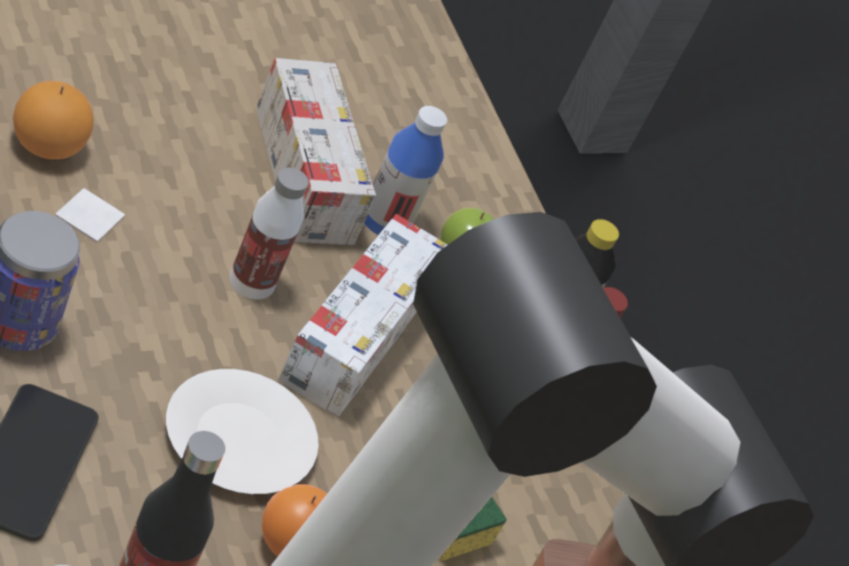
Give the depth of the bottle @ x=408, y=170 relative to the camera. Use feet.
6.9 feet.
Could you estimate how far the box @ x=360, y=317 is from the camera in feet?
6.5 feet.
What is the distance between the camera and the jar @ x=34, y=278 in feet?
6.0 feet.
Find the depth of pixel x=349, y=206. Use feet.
6.9 feet.
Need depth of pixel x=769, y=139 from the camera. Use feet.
12.8 feet.
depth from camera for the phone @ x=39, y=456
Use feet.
6.0 feet.
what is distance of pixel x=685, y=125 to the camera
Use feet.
12.7 feet.
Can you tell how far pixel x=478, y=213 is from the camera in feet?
7.1 feet.
